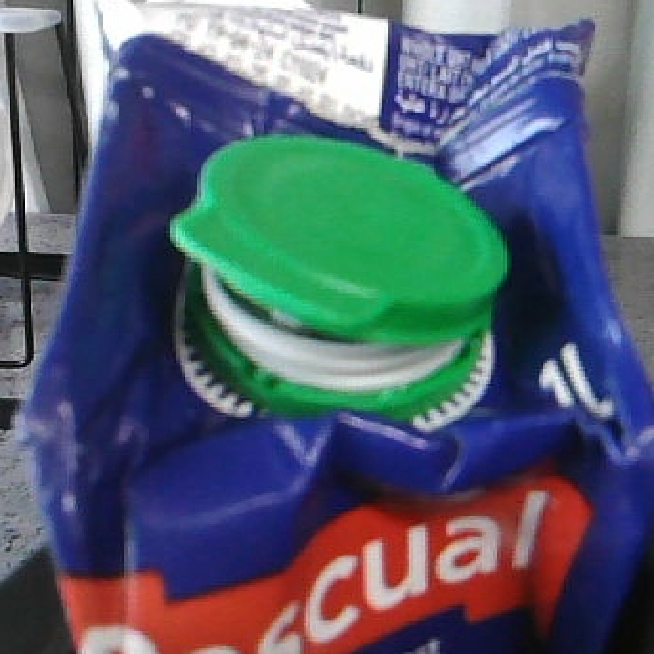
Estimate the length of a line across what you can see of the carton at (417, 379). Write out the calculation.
Physical size ≈ 4.6 cm
Edges: (35, 379), (647, 379)
Size in the image = 647 − 35 = 612 px
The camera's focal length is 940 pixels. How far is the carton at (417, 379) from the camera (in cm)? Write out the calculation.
Depth = focal length × physical size ÷ size in the image = 940 × 4.6 ÷ 612 = 7.1 cm
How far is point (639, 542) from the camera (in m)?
0.076
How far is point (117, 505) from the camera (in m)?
0.066
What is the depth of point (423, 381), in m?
0.076
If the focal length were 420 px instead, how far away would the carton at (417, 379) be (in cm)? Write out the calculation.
Depth = focal length × physical size ÷ size in the image = 420 × 4.6 ÷ 612 = 3.2 cm
